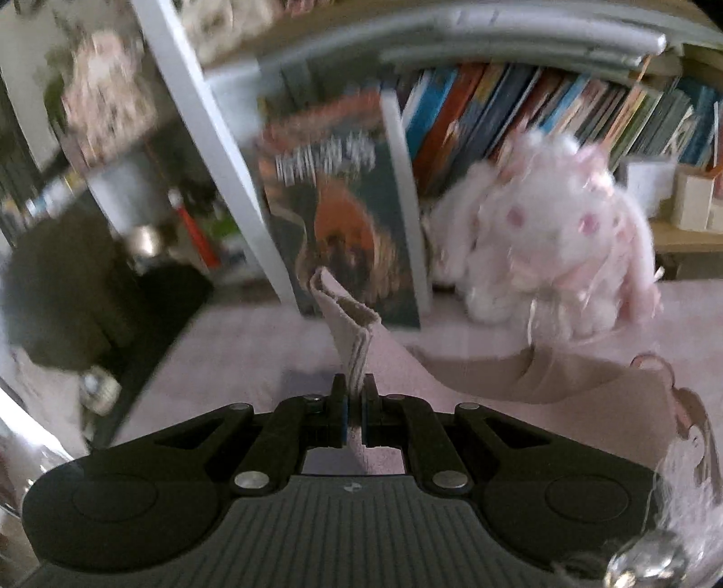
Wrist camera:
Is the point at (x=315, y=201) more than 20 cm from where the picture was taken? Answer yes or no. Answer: yes
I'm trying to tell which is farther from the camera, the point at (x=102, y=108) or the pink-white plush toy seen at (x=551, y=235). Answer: The point at (x=102, y=108) is more distant.
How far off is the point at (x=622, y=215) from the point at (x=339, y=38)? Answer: The distance is about 35 cm.
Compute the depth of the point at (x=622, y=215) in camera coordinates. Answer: I'd say 19 cm.
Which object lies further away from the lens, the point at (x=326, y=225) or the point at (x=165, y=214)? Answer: The farther one is the point at (x=165, y=214).
